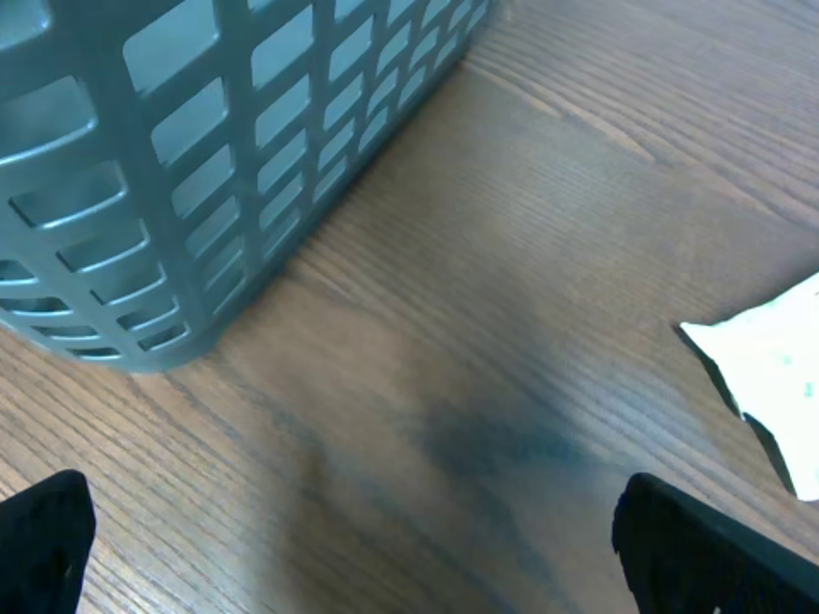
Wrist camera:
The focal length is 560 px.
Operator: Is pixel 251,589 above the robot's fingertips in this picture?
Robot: No.
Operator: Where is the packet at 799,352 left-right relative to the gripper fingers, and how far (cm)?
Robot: Roughly 19.9 centimeters to the right for the packet at 799,352.
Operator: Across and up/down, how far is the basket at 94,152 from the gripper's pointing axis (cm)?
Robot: Aligning the claw with the basket at 94,152 in the gripper frame takes 5.2 centimeters to the left and 5.1 centimeters up.
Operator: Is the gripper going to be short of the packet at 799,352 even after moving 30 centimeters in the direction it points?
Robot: no
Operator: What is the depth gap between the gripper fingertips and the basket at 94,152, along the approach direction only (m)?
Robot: Approx. 0.045 meters.
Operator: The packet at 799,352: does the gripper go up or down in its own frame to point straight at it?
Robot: To aim directly at the packet at 799,352, the end effector must shift, in its own frame, down.
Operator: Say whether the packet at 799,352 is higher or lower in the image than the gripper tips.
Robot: The packet at 799,352 is higher in the image.
